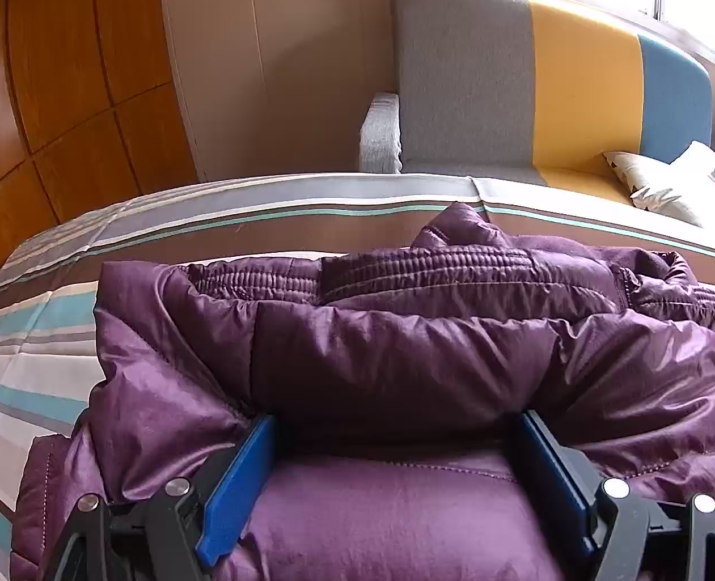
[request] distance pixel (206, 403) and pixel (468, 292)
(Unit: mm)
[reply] In the real scene, pixel (206, 403) and pixel (468, 292) are separated by 93 mm, point to point.
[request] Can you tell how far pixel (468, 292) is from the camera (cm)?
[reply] The range from the camera to pixel (468, 292) is 11.2 cm.
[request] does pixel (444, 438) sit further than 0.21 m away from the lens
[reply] No
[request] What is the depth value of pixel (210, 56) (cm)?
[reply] Pixel (210, 56) is at a depth of 100.8 cm.
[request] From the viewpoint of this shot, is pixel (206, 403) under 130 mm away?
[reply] Yes
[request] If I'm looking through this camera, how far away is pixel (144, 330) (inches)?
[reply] Measured from the camera, pixel (144, 330) is 4.3 in away.
